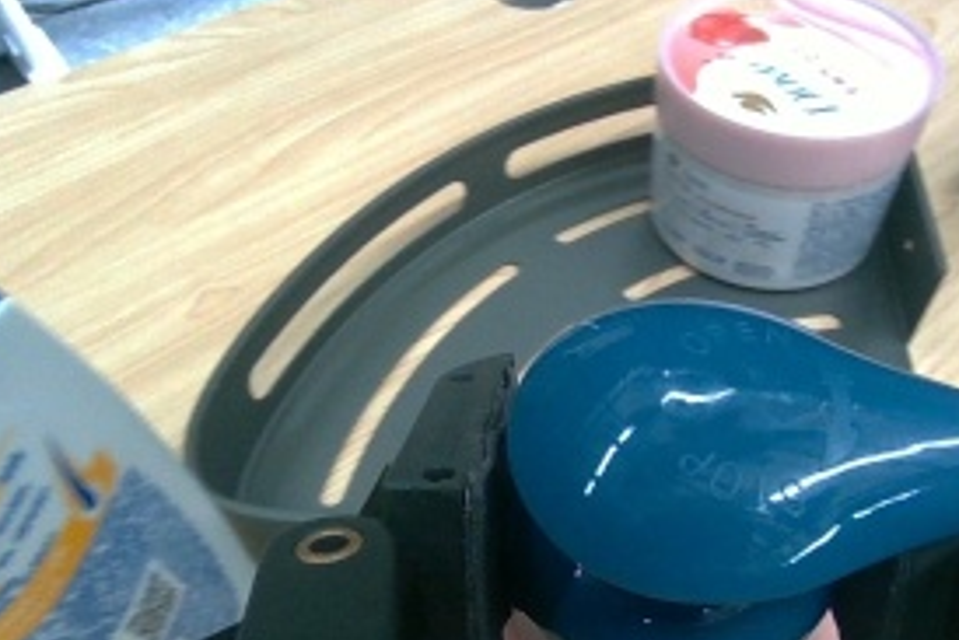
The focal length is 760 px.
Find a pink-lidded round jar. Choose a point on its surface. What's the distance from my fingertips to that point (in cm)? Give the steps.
Where the fingertips would meet: at (652, 446), depth ≈ 11.4 cm
Pink-lidded round jar: at (803, 71), depth ≈ 25.2 cm
Forward = object depth - fingertip depth = 25.2 - 11.4 = 13.8 cm
Right of the fingertips ≈ 6.2 cm
Down from the fingertips ≈ -11.6 cm
Straight-line distance = √(forward² + right² + down²) = √(13.8² + 6.2² + (-11.6)²) = 19.1 cm
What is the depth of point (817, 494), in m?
0.07
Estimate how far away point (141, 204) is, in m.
0.32
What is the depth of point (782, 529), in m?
0.07
